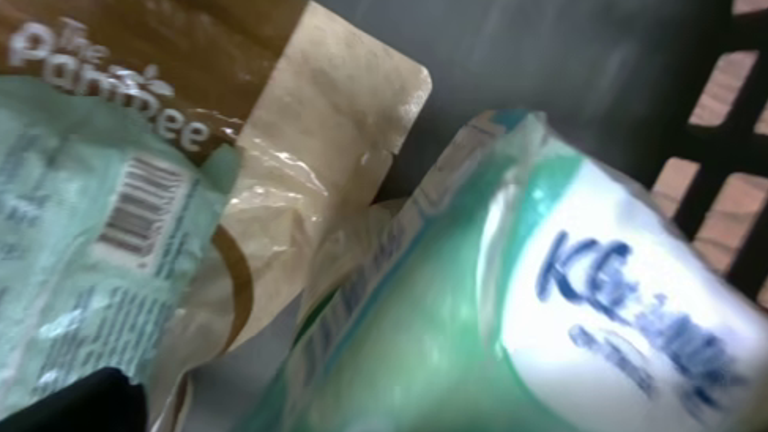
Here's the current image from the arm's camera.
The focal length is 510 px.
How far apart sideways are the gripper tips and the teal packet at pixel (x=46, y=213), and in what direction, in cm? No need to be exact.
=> 8 to the left
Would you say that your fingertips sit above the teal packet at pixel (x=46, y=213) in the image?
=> no
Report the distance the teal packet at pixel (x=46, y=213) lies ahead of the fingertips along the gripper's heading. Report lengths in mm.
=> 40
